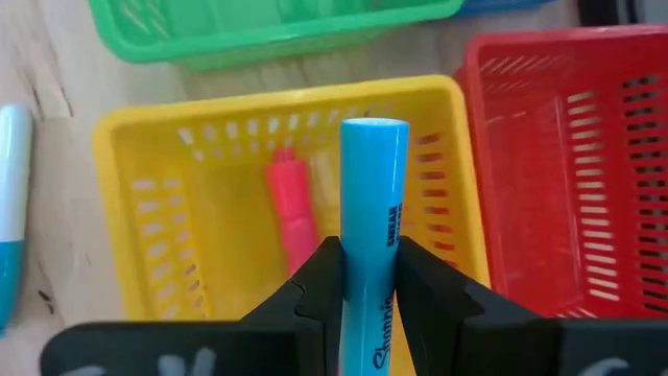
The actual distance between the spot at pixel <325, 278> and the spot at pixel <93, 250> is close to 11.7cm.
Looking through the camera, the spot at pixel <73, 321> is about 13.8cm away.
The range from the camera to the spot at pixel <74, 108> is 13.7cm.
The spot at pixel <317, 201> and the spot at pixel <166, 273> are 7.1cm apart.
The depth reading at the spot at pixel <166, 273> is 11.1cm.
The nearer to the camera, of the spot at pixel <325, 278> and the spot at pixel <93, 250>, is the spot at pixel <325, 278>.
